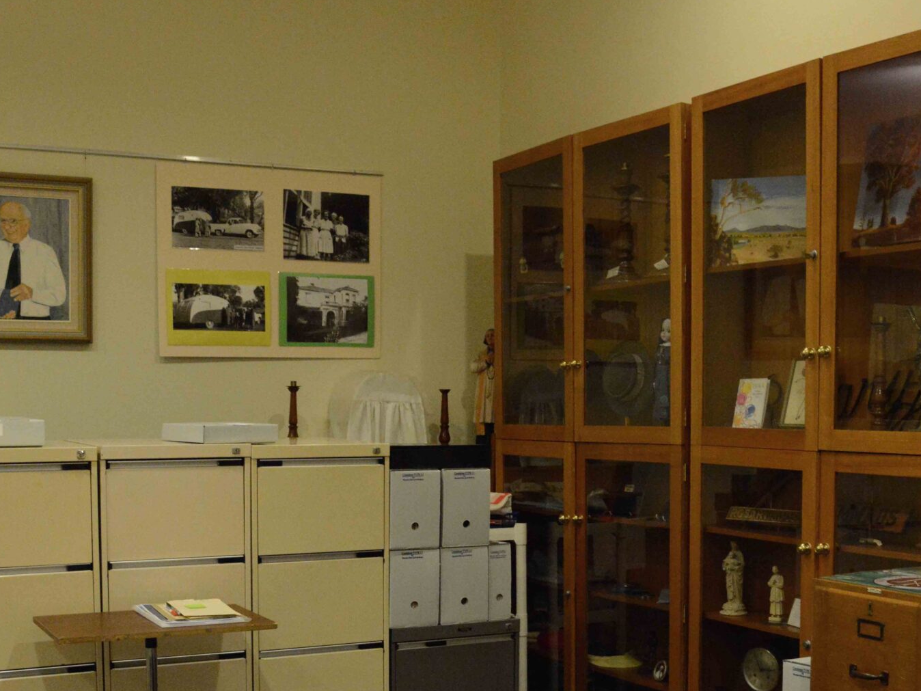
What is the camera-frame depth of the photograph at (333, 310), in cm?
519.6
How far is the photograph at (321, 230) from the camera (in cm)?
497.1
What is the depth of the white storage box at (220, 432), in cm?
451.6
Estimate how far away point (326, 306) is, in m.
5.191
